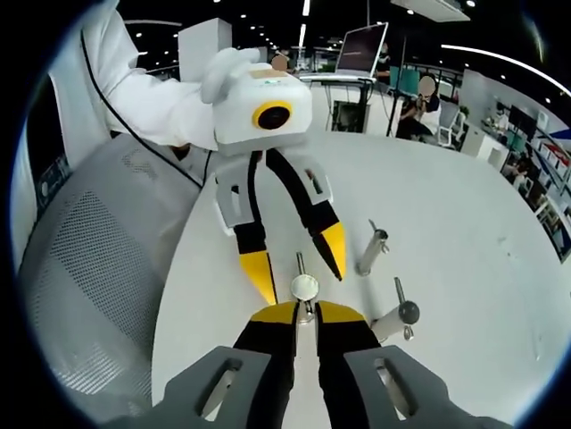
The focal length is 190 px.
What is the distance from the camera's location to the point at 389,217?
26.3cm

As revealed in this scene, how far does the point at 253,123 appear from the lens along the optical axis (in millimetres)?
112

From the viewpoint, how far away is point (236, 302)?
17.2 centimetres

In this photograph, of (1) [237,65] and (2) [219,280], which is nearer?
(1) [237,65]

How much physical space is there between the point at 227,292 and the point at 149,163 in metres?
0.227

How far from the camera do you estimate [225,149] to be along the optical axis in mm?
129

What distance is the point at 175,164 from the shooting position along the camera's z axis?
260 millimetres

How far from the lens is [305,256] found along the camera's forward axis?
21.4 centimetres

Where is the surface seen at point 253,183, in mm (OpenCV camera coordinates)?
(-36, -29, 153)

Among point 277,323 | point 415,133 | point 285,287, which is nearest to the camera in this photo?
point 277,323

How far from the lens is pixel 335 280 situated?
0.193 m

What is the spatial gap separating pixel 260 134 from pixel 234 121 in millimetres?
24

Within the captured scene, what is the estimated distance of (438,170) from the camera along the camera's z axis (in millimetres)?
395

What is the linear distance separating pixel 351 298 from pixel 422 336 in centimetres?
9.6

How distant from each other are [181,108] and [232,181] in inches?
5.22

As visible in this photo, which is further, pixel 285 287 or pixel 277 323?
pixel 285 287

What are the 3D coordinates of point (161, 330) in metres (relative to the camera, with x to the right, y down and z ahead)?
(-0.145, 0.120, 0.136)
